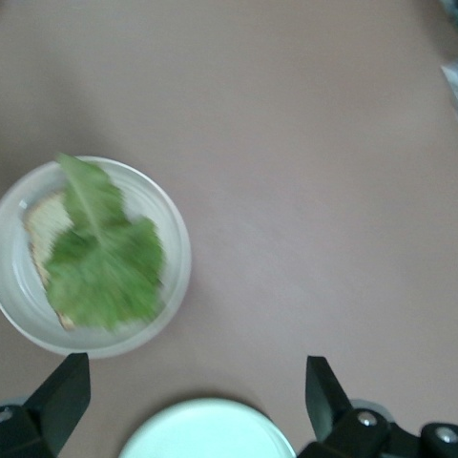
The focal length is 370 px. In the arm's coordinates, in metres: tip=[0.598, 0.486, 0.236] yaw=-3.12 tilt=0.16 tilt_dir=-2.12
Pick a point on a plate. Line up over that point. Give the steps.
Plate: at (18, 291)
Spot straight below the gripper: (194, 289)
Error right in the image ≈ -0.179 m
Error up in the image ≈ 0.005 m
Image right, in the arm's axes = (cos(yaw), sin(yaw)) = (cos(-3.12), sin(-3.12)) = (-1.000, -0.022)
Image up, in the arm's axes = (-sin(yaw), cos(yaw)) = (0.022, -1.000)
Move = error right × image right + error up × image up = -0.179 × (-1.000, -0.022) + 0.005 × (0.022, -1.000) = (0.179, -0.001) m
Goal = tip + move = (0.598, 0.486) + (0.179, -0.001) = (0.777, 0.485) m
Distance to move = √(0.179² + (-0.001)²) = 0.179 m
Lined up before the move (within 0.02 m)? 0.179 ≥ 0.02, so no
